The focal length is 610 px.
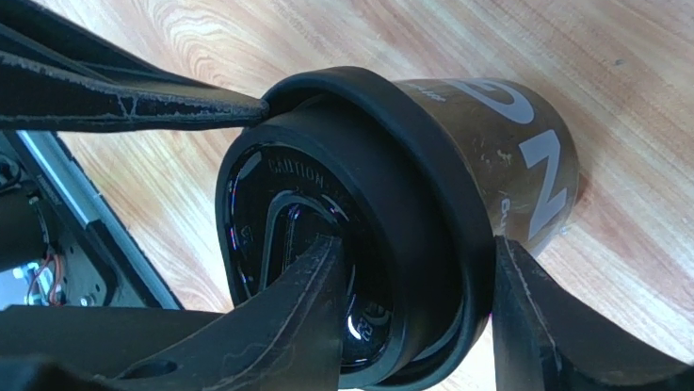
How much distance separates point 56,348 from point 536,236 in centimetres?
13.4

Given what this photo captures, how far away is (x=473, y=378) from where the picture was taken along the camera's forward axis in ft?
0.887

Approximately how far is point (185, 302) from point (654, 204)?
1.061 feet

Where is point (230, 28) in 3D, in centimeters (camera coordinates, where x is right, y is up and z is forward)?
(-5.9, 8.6, 32.0)

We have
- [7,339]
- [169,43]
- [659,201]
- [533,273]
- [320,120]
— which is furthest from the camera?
[169,43]

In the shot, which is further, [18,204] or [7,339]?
[18,204]

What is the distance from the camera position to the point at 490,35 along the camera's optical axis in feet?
0.718

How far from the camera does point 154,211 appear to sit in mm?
423

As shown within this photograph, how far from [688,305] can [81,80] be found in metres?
0.191

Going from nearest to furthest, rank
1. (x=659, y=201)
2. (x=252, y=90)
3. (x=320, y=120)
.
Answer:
(x=320, y=120), (x=659, y=201), (x=252, y=90)

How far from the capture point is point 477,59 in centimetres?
22.5

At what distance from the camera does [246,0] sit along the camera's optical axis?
0.305m

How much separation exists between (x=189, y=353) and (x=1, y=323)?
0.380 feet

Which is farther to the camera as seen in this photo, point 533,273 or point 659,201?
point 659,201

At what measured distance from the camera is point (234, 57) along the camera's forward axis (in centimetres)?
32.4

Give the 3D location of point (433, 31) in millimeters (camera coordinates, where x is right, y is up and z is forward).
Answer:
(34, 65, 235)

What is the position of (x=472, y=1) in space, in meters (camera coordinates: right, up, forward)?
(0.047, 0.072, 0.220)

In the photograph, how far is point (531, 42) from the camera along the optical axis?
0.208 meters

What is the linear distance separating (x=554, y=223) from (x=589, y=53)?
2.31 inches

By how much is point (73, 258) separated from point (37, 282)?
0.230 feet

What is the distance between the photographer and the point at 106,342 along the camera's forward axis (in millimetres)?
165

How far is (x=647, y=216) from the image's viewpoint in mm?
196

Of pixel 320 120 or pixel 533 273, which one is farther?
pixel 320 120
